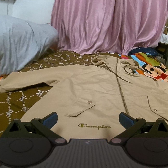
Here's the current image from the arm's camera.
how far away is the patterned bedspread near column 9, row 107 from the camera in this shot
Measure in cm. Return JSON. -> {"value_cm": 24.4}
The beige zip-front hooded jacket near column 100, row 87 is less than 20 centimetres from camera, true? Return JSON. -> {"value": false}
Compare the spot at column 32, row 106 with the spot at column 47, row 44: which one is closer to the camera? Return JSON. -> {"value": "spot at column 32, row 106"}
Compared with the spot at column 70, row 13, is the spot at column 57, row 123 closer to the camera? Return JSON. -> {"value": true}
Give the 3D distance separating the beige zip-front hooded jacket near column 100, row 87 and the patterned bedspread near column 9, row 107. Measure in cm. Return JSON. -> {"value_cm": 35.0}
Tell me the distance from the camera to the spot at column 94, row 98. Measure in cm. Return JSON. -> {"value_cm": 31.8}
